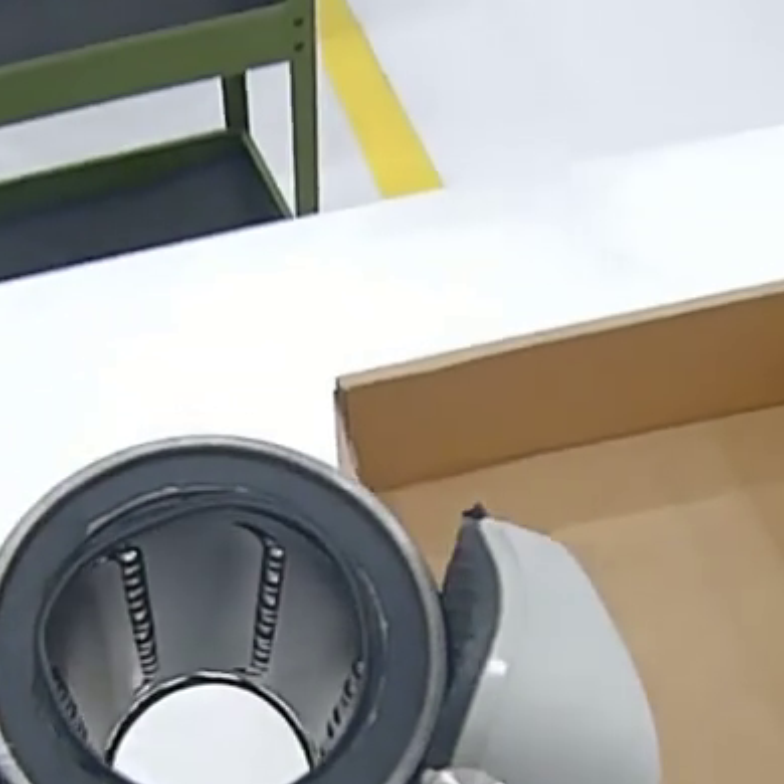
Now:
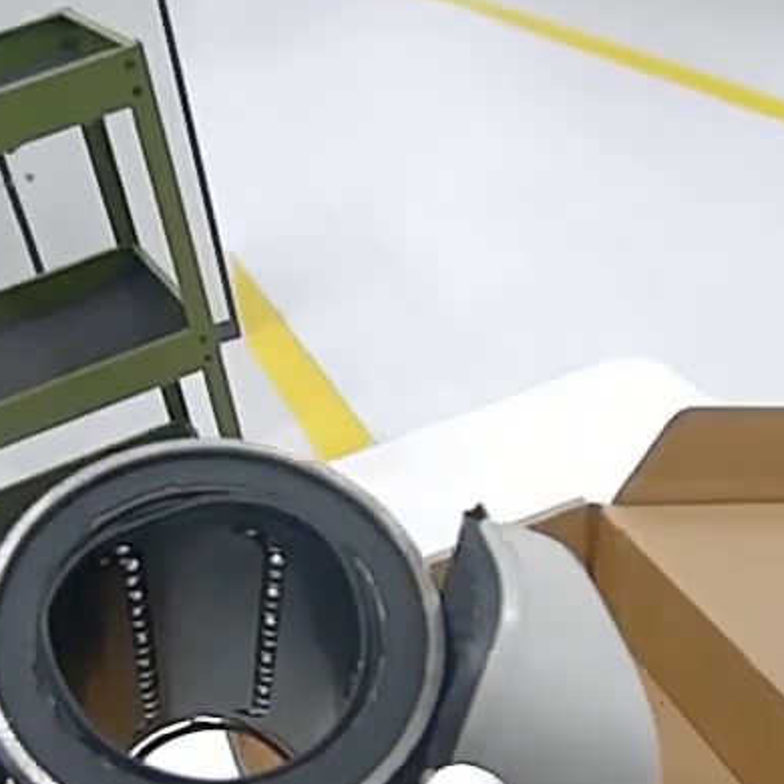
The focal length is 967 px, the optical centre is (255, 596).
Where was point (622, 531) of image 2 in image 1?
out of view
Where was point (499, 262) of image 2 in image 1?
[616, 9]
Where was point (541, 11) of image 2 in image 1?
out of view
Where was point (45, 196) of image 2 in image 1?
out of view
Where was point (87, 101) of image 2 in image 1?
out of view
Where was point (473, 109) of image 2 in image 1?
out of view
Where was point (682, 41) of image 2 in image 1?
out of view
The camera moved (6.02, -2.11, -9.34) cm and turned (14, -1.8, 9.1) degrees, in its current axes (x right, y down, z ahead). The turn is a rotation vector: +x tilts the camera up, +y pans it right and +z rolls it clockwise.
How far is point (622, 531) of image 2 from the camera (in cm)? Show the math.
Same point in image 1: out of view, so can't triangulate
Depth ≈ 45.1 cm
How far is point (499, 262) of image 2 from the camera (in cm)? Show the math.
Same point in image 1: (616, 9)
Lens distortion: too large to triangulate
Depth ≈ 200.4 cm
